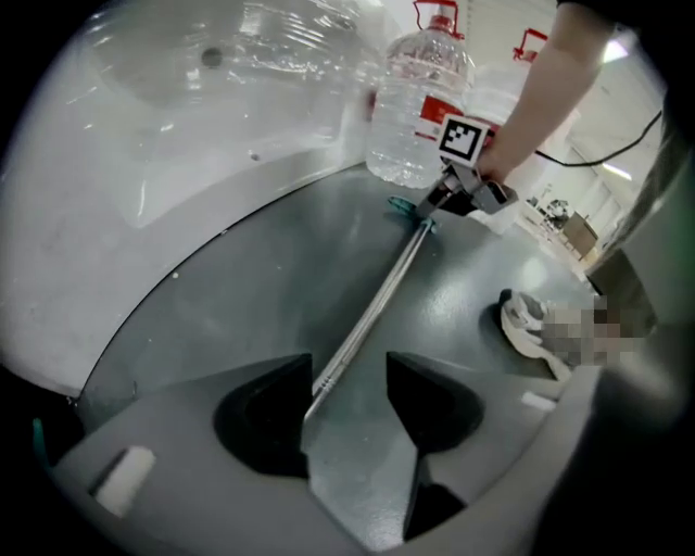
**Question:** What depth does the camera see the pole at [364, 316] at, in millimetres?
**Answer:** Approx. 183 millimetres.

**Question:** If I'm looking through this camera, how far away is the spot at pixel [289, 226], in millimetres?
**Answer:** Approx. 263 millimetres.

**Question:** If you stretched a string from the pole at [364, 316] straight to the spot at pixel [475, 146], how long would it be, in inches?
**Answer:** Approx. 10.8 inches.

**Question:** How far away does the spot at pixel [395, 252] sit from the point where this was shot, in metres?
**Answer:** Approx. 0.256 metres.

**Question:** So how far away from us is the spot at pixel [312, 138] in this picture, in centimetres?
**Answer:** Approx. 28.9 centimetres.

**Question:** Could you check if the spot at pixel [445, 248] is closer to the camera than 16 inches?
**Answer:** Yep.

